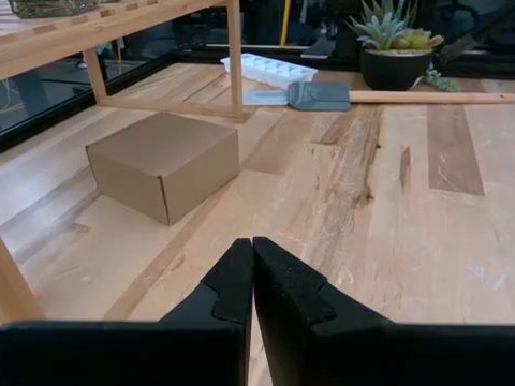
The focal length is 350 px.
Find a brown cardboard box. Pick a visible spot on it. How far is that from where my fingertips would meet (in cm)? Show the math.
Where the fingertips would meet: pixel (243, 258), depth ≈ 11.0 cm
Brown cardboard box: pixel (163, 162), depth ≈ 30.8 cm
Ahead = object depth − fingertip depth = 30.8 − 11.0 = 19.8 cm
Right of the fingertips ≈ -5.2 cm
Down from the fingertips ≈ -5.0 cm
Distance = √(ahead² + right² + down²) = √(19.8² + (-5.2)² + (-5.0)²) = 21.1 cm
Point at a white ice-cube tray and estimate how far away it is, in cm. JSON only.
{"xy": [270, 71], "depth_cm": 62.7}
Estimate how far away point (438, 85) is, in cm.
53.8
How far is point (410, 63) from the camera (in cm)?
50.3
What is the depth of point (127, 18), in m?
0.256
